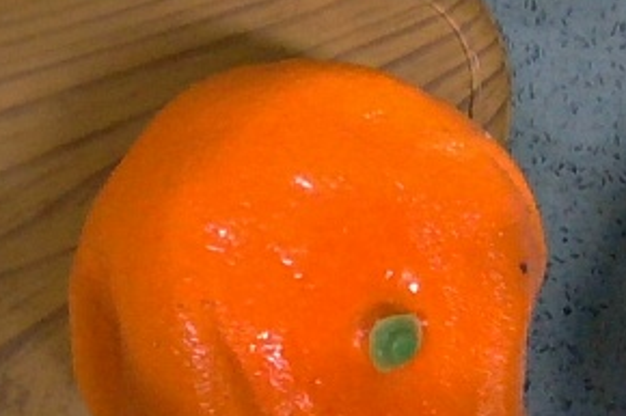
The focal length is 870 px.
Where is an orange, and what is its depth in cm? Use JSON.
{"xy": [309, 261], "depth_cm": 10.8}
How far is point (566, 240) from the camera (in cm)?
20.0
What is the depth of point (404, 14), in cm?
17.7
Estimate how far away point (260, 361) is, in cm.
10.4
